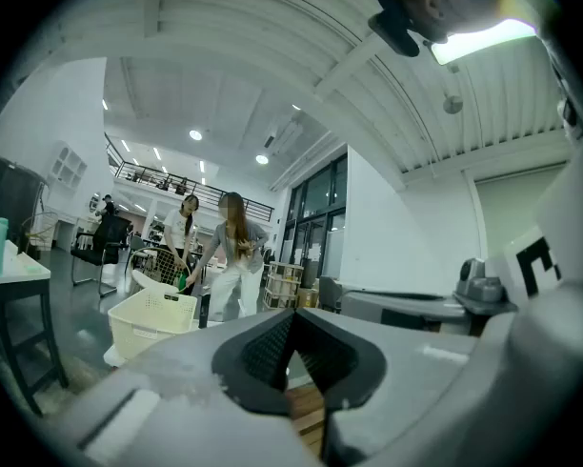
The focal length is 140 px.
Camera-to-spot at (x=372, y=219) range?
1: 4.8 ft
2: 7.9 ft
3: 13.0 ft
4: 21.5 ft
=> 2
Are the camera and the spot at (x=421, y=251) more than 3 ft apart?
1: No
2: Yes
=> 2
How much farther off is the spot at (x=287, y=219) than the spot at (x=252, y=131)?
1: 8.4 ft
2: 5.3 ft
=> 2
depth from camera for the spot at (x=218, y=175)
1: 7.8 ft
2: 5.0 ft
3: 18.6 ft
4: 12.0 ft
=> 3
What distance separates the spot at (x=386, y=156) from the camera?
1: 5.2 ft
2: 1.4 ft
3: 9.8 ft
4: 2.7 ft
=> 1
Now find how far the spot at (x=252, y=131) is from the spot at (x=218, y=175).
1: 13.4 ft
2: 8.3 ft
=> 2
